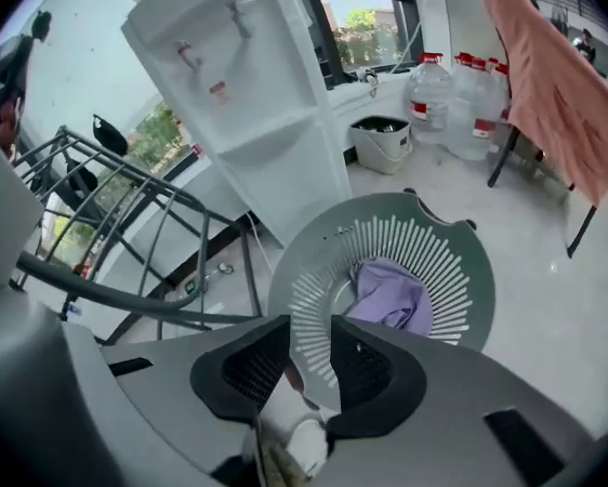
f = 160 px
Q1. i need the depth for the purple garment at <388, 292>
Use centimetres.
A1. 37.9 cm.

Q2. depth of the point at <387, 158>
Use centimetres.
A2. 61.3 cm.

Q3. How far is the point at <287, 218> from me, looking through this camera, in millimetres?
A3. 519 mm.

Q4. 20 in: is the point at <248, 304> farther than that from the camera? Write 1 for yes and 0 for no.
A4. 1

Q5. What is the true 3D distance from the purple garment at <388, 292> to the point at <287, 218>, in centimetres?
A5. 37.0 cm.

